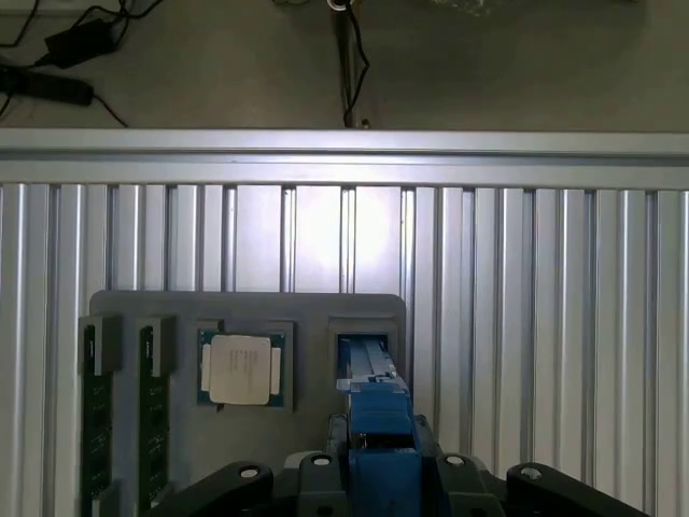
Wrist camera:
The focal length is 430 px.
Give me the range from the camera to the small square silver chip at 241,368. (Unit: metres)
0.259 m
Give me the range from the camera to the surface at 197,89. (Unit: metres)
1.130 m
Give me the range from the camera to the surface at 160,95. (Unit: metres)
1.131 m
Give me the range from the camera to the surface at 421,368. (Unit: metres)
0.275 m
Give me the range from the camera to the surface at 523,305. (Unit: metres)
0.275 m
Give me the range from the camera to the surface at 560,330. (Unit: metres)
0.274 m
